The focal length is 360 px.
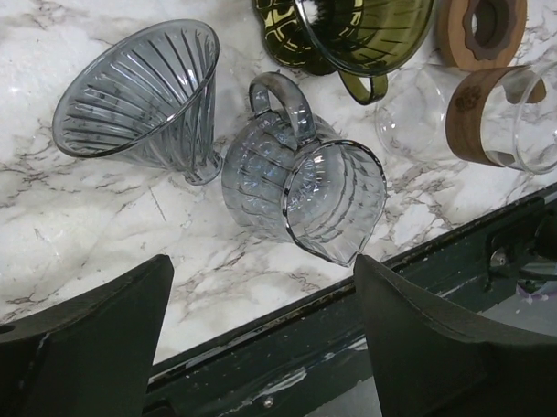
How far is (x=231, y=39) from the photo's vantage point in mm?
269

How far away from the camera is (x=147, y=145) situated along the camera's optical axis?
0.613ft

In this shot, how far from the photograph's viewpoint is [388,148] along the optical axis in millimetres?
352

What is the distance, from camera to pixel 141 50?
0.246m

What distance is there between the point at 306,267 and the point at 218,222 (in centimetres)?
10.3

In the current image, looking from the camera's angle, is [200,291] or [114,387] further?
[200,291]

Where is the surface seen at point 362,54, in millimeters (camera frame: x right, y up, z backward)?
(59, 107, -251)

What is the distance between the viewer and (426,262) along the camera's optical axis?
0.418 meters

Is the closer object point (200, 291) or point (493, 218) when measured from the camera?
point (200, 291)

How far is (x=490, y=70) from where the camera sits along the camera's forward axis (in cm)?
26.5

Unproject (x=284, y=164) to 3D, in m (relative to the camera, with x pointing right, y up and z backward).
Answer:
(0.004, 0.028, -0.227)

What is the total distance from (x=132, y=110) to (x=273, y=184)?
0.384ft

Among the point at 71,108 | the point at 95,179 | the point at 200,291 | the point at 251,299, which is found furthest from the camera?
the point at 251,299

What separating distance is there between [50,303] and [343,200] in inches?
9.18

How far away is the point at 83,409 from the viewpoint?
0.260 ft

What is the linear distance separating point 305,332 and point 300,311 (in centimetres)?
2.7

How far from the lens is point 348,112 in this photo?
12.76 inches

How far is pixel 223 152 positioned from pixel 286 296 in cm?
15.4

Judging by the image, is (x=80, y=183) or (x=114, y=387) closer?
(x=114, y=387)

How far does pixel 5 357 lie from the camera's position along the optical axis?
0.187 ft

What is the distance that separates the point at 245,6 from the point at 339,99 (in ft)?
0.352

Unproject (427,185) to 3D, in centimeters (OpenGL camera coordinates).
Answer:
(16.1, 2.5, -38.6)

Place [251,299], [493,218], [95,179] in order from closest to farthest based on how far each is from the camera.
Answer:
[95,179], [251,299], [493,218]
